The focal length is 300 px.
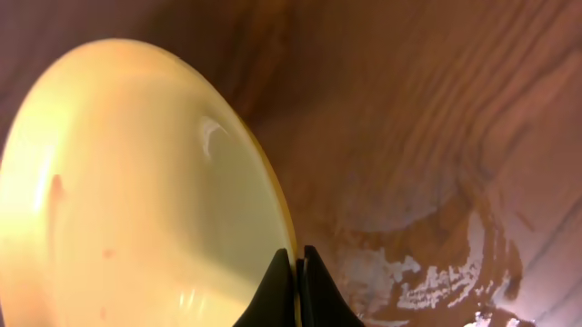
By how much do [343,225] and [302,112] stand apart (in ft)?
0.312

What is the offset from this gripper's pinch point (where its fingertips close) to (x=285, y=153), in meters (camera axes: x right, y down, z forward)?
(-0.002, -0.042, 0.146)

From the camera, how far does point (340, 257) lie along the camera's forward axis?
0.230 metres

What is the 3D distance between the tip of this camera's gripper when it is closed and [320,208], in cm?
14.1

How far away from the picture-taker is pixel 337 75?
0.229 m

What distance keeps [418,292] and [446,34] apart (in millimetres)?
188

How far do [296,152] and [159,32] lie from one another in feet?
0.563

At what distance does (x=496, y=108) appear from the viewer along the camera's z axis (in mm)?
202

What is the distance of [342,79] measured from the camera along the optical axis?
228 millimetres

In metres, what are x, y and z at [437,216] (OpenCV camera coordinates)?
(0.108, 0.039, 0.212)

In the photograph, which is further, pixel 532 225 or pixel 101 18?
pixel 101 18

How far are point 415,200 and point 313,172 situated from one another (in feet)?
0.257

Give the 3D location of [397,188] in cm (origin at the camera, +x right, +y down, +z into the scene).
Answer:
(8.1, 1.9, 21.9)

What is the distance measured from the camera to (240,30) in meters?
0.250

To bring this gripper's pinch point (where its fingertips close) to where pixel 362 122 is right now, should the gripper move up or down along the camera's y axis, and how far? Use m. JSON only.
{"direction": "up", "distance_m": 0.065}

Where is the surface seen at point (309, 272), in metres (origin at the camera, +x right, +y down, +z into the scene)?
(0.005, 0.028, 0.075)

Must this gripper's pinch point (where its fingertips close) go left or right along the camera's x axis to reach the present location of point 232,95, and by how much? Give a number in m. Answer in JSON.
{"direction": "left", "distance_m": 0.048}

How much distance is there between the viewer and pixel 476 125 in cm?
20.5

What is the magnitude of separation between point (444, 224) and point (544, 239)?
0.062 meters

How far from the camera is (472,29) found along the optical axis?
205 millimetres

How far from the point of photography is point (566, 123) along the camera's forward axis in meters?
0.191

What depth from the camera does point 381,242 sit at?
22.2 cm

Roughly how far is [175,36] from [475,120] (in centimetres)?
25.5

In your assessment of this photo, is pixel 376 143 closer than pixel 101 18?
Yes

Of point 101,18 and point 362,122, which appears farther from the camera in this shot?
point 101,18
